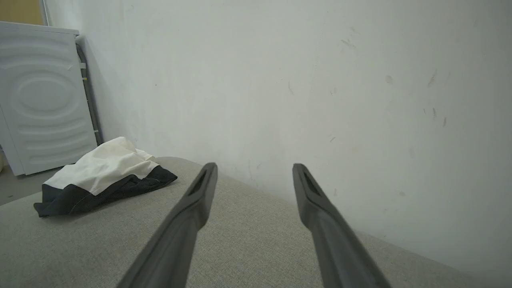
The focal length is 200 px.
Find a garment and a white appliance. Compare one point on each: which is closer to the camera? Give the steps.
Garment: at (104, 175), depth ~ 34.3 cm
White appliance: at (40, 100), depth ~ 113.4 cm
Comparison: 34.3 < 113.4
Answer: garment
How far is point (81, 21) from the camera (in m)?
1.18
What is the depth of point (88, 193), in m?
0.33
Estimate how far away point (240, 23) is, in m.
0.51
